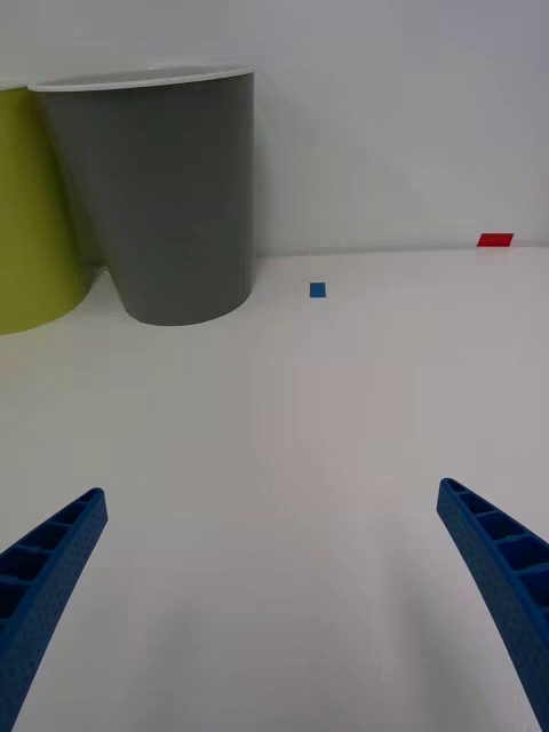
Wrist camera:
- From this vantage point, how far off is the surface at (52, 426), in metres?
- ~0.38m
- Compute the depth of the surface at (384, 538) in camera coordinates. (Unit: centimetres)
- ~28cm
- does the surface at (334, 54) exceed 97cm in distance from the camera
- nope
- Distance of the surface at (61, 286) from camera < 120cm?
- yep
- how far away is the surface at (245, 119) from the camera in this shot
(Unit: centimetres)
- ~41cm
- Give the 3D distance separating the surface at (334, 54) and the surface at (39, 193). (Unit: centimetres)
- ~35cm
